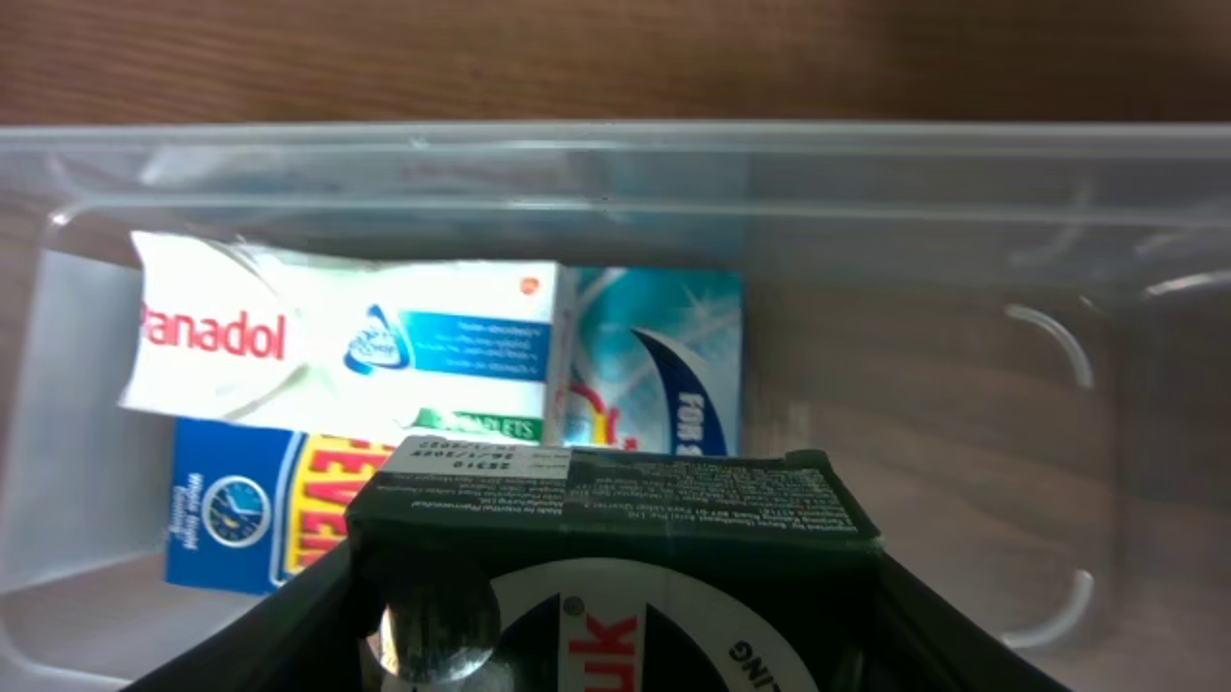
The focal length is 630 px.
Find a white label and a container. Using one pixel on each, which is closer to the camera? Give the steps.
White label: at (429, 454), depth ≈ 8.9 cm
Container: at (981, 262), depth ≈ 19.4 cm
Depths: 8.9 < 19.4
Answer: white label
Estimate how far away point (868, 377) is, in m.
0.196
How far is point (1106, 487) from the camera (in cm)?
18.5
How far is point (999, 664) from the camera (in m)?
0.058
